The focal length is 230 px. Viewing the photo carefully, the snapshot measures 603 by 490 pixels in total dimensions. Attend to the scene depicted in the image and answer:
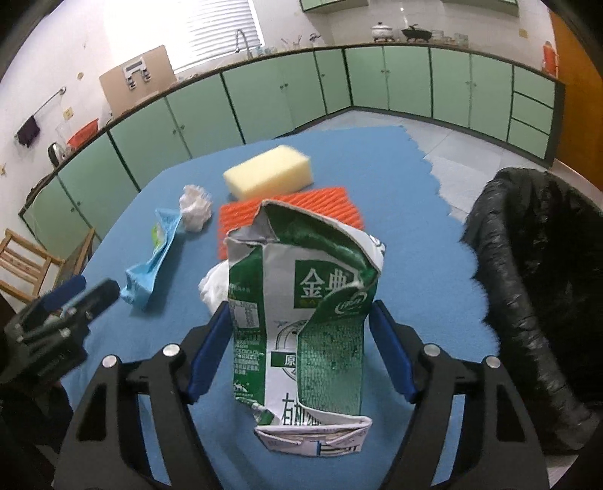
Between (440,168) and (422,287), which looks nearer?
(422,287)

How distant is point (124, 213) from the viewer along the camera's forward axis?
380 mm

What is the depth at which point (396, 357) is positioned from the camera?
76mm

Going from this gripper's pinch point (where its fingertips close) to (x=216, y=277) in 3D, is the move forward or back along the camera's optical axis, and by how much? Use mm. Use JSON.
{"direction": "forward", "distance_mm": 26}

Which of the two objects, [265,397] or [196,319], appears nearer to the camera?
[265,397]

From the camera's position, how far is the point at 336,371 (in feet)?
0.343

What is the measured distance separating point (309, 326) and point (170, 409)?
8.1 cm

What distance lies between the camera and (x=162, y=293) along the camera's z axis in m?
0.202

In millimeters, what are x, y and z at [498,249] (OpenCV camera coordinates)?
(152, 2, 132)

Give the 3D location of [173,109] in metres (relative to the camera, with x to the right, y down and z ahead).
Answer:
(-0.853, -0.896, 1.146)

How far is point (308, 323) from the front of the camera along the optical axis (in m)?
0.114

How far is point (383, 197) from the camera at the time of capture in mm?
228

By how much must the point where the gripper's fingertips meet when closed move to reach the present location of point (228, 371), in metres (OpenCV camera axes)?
(-0.053, 0.051, 0.009)

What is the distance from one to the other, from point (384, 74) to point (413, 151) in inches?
82.17

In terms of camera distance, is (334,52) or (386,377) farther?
(334,52)

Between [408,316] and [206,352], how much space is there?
0.408ft

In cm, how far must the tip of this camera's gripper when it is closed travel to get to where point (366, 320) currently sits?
3.8

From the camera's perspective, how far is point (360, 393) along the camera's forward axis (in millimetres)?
95

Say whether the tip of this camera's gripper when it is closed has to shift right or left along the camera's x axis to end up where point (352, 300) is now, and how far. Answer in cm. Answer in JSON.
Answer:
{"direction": "right", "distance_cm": 2.3}

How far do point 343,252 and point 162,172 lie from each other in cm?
56.6

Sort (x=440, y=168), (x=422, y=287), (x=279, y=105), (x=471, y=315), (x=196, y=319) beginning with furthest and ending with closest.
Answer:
(x=279, y=105) > (x=440, y=168) > (x=196, y=319) > (x=422, y=287) > (x=471, y=315)

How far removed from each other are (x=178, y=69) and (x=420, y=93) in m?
2.104

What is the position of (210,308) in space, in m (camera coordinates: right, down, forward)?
(-0.064, 0.043, 0.147)

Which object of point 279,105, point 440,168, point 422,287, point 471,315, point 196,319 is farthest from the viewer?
point 279,105

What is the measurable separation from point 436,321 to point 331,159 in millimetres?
255

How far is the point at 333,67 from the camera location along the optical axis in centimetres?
176.0

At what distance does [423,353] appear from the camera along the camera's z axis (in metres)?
0.068
